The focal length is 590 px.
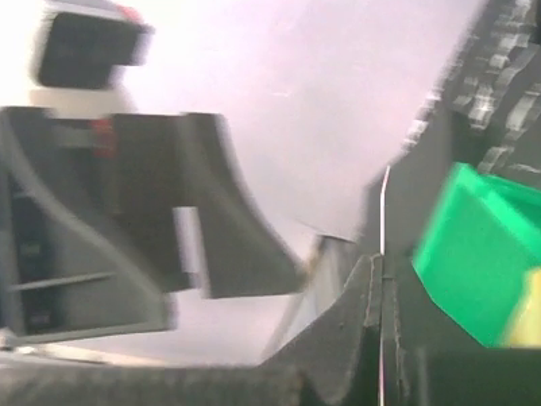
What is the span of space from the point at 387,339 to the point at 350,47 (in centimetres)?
53.7

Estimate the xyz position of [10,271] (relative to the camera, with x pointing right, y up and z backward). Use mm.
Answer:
(-106, -29, -271)

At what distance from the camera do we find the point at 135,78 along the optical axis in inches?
24.42

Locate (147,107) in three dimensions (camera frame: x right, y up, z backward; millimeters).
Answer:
(-122, 99, -641)

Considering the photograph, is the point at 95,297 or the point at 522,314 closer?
the point at 95,297

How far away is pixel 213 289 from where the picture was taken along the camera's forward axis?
1.028 feet

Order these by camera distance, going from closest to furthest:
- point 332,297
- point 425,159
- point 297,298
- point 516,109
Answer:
point 516,109
point 425,159
point 332,297
point 297,298

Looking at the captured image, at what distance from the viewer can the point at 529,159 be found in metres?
0.37

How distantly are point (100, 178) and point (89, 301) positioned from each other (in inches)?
2.91

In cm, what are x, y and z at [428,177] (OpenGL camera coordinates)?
(12.7, 2.1, -45.8)

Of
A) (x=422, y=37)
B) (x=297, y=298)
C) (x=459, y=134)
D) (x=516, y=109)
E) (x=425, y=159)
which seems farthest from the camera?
(x=297, y=298)

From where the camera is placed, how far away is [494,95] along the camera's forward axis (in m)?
0.44

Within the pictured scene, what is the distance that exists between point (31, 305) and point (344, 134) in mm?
441

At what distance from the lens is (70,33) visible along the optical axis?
0.975 feet

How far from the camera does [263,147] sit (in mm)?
669

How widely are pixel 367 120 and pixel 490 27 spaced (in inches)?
7.78

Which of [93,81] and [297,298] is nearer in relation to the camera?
[93,81]

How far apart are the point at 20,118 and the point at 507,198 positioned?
0.22 m

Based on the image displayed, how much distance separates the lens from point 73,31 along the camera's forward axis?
11.72 inches

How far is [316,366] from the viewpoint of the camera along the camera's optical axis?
77mm

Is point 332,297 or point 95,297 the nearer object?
point 95,297

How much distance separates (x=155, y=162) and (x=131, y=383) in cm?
29.0

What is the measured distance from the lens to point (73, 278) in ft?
0.85
